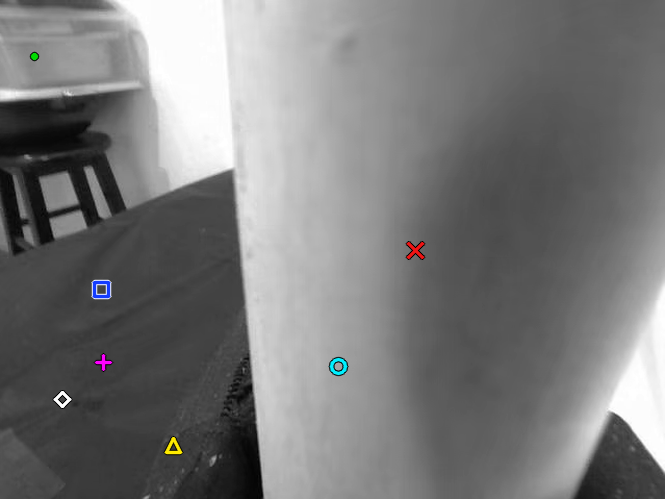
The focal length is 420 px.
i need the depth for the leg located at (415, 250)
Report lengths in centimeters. 4.6 centimeters
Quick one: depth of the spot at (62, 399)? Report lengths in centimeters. 27.6 centimeters
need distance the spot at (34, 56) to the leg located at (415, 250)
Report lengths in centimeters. 104.4 centimeters
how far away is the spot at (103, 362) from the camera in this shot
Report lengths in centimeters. 30.5 centimeters
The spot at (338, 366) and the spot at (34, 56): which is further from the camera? the spot at (34, 56)
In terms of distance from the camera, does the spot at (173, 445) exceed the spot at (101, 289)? nope
